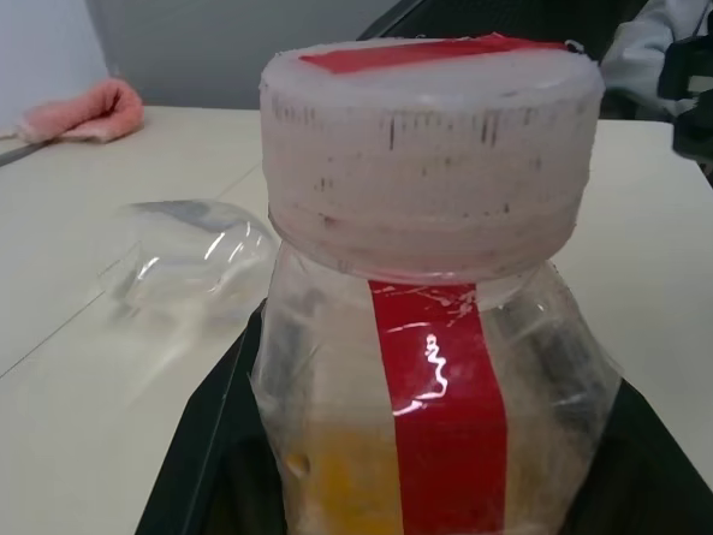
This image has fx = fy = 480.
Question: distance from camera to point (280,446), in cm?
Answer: Approx. 6.0 cm.

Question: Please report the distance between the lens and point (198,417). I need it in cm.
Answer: Approx. 6.2 cm.

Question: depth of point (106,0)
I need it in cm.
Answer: Approx. 75.2 cm.

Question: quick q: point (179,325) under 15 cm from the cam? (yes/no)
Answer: No.

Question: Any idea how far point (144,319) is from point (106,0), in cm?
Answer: Approx. 70.5 cm.

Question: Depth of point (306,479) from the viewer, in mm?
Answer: Approx. 60 mm.

